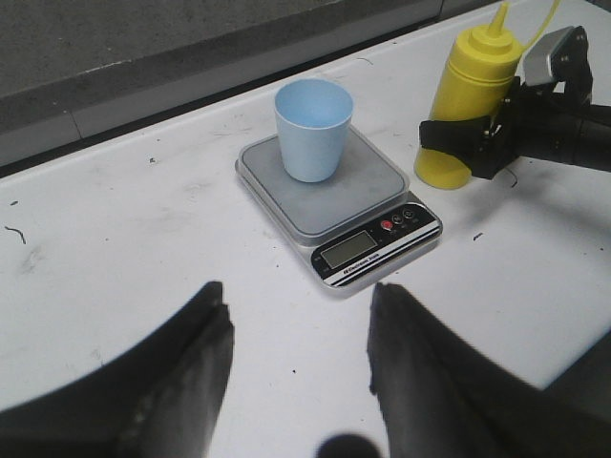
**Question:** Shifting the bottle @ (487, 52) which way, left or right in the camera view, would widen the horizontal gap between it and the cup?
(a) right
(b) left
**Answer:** a

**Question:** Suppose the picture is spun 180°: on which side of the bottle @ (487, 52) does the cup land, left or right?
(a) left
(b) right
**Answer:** b

